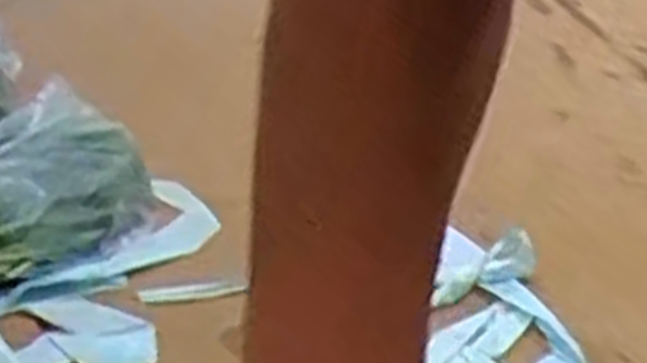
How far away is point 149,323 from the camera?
4.662 ft

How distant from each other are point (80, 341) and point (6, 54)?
0.534m

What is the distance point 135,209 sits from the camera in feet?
5.539

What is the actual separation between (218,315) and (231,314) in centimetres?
2.0

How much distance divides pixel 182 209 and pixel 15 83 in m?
0.299

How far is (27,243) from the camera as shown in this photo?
1.491m

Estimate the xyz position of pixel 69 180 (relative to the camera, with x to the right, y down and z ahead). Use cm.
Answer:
(-34.0, 0.0, 159.8)

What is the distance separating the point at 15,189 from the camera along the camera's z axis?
1.498 meters

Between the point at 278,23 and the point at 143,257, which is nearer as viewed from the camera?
the point at 278,23

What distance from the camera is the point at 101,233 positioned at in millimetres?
1592

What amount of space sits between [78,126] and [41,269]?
26.6 cm

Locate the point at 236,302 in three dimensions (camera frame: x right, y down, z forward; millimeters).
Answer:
(-111, 154, 1495)

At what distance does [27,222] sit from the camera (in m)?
1.499

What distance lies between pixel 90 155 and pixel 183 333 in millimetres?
381

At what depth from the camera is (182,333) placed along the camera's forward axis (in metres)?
1.398

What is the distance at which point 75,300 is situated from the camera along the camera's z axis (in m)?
1.474

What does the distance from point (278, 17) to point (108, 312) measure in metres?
1.134

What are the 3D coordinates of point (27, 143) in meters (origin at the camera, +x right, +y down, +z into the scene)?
(-0.390, -0.050, 1.580)

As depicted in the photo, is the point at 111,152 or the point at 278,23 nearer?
the point at 278,23

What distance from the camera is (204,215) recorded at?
5.894ft
